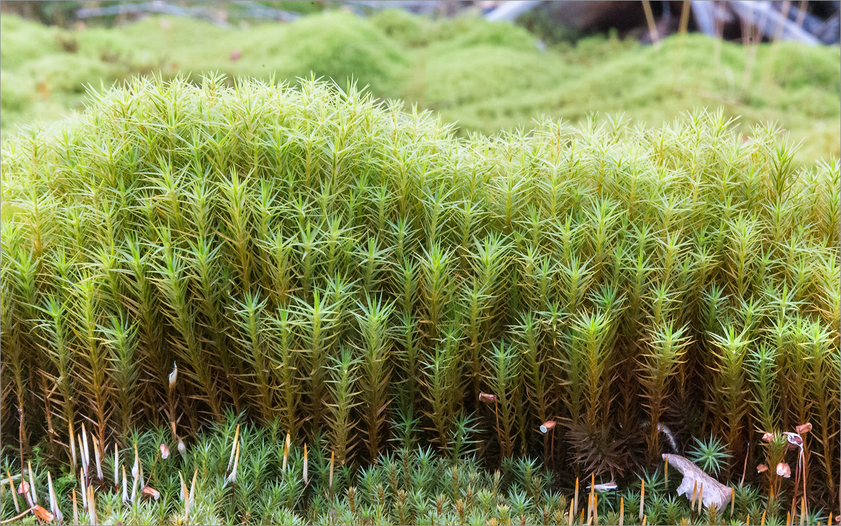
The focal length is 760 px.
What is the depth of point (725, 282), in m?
0.229
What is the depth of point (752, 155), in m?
0.243
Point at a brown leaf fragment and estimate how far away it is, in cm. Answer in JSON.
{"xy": [698, 481], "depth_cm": 20.9}
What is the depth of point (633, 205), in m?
0.226
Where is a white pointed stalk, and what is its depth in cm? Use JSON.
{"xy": [85, 452], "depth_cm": 21.0}
